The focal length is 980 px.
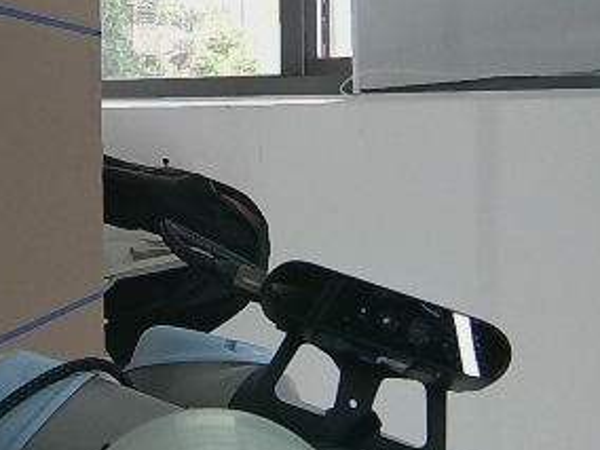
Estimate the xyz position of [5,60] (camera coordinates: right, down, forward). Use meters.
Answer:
(-0.353, -0.197, 1.137)

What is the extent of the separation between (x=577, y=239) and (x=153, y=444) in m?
2.345

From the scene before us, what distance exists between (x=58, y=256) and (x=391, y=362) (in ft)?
3.336

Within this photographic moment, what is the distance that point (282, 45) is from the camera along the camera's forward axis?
2.748 metres

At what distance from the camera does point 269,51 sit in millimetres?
2760

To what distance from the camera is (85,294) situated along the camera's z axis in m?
1.411

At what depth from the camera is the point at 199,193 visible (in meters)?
2.266

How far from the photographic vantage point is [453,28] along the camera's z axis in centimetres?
246.2

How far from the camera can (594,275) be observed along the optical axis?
2.445m

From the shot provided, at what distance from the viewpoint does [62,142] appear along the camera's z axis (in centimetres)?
130.7

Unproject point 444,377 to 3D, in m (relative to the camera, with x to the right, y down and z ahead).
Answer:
(0.049, 0.052, 0.360)

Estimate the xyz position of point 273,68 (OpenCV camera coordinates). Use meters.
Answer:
(-0.072, -0.441, 2.762)

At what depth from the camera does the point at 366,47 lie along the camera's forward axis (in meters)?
2.509

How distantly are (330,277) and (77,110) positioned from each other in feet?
3.508

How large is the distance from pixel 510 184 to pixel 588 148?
0.633ft

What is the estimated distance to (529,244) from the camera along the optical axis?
2465 millimetres

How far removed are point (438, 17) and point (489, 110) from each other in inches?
10.25

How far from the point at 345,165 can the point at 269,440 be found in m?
2.348
